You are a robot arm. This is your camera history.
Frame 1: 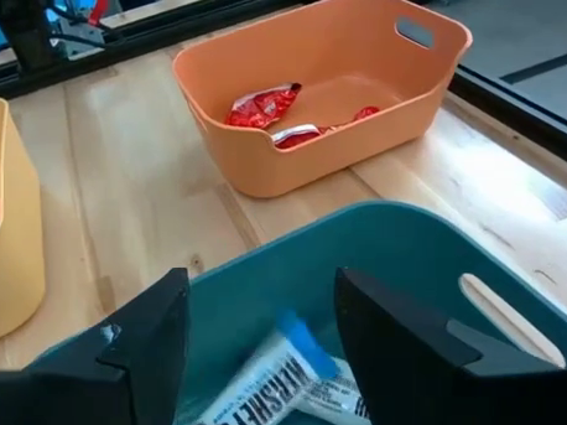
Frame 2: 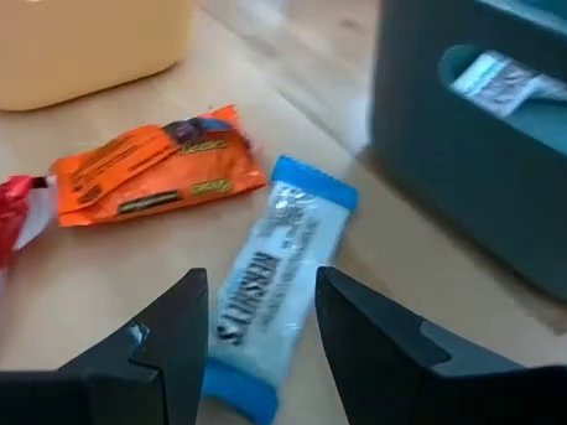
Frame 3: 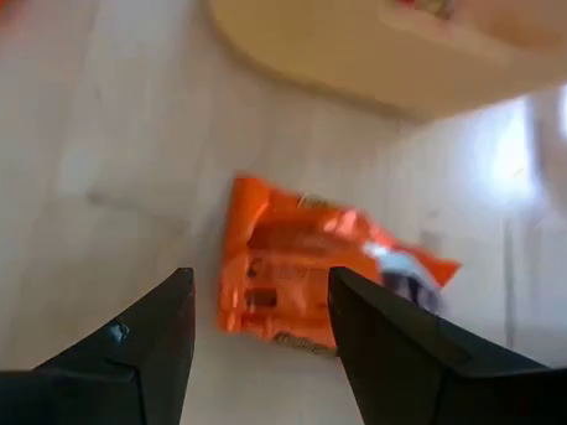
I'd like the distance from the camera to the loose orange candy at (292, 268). I'd estimate 12.1 centimeters.
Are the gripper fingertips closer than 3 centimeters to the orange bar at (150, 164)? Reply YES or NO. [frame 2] NO
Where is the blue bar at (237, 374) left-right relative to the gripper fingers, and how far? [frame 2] 1.0 centimeters left.
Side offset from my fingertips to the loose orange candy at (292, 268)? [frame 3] Should be 0.7 centimeters right.
